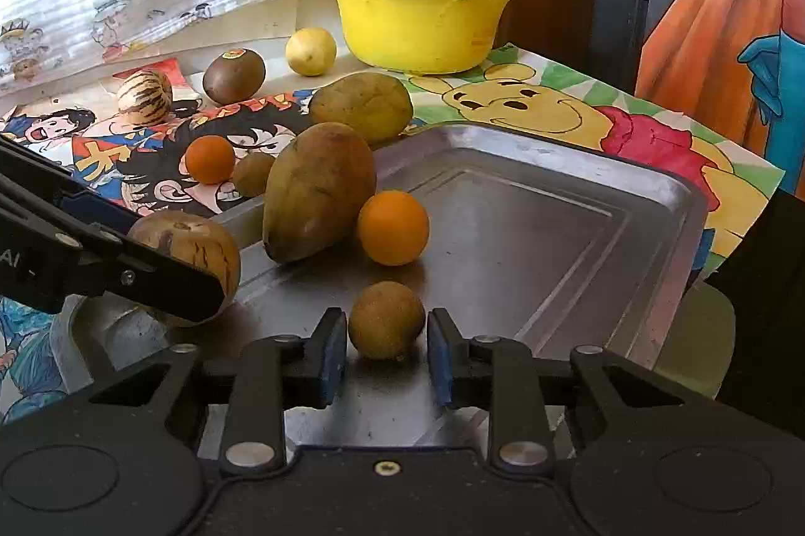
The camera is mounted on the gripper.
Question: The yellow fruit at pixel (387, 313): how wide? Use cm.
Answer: Somewhere near 2.4 cm.

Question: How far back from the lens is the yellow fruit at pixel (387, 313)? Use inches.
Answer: Approximately 5.9 in.

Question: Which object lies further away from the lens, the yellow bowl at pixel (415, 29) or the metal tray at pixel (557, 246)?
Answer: The yellow bowl is further.

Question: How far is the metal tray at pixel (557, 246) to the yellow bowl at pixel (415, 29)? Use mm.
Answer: Around 289 mm.

